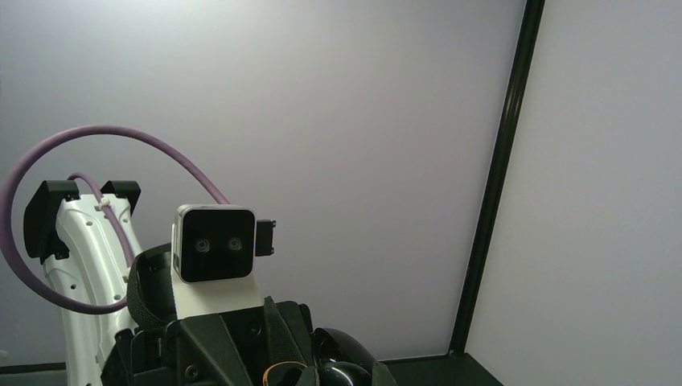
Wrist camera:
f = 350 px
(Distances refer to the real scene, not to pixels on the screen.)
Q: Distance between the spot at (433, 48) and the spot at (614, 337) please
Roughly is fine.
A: About 65 cm apart.
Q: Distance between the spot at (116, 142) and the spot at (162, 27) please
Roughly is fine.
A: About 21 cm apart.
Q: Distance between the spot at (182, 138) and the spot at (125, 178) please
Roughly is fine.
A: About 12 cm apart.
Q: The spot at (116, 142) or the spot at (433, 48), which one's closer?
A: The spot at (116, 142) is closer to the camera.
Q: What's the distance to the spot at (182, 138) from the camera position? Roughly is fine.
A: It's 64 cm away.
